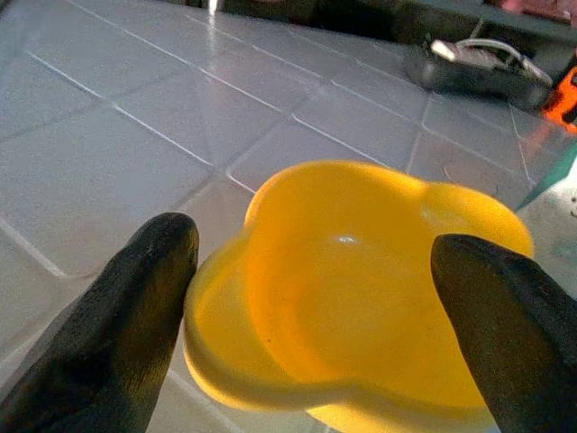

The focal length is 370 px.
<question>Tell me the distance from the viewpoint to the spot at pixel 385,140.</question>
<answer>approx. 12.7 inches</answer>
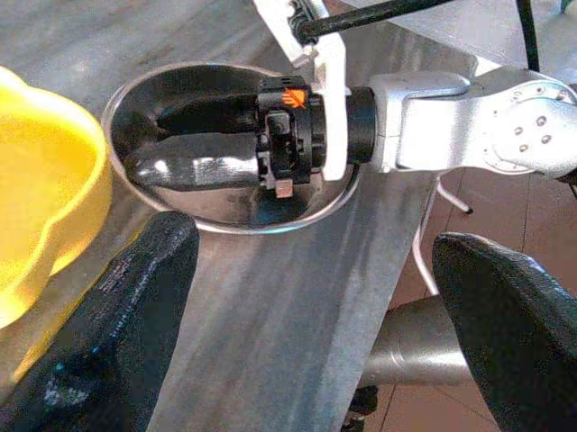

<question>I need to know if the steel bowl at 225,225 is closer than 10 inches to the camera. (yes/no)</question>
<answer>yes</answer>
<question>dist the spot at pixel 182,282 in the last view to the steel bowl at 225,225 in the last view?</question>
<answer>approx. 4.3 inches</answer>
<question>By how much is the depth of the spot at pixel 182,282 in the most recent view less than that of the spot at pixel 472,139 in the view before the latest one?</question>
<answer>11.3 inches</answer>
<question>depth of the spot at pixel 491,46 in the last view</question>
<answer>approx. 19.2 inches</answer>
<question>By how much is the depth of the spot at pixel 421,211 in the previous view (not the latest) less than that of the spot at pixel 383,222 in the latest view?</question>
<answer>3.0 inches</answer>
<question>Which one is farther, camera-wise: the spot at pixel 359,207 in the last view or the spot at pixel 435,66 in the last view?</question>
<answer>the spot at pixel 435,66 in the last view</answer>
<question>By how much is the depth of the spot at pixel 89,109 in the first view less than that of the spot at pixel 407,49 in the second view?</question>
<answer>6.7 inches</answer>
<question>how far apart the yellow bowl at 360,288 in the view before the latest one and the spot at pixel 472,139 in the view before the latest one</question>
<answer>approx. 11.0 inches</answer>
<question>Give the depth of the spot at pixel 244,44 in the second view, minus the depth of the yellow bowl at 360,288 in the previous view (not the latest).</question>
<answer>7.2 inches</answer>
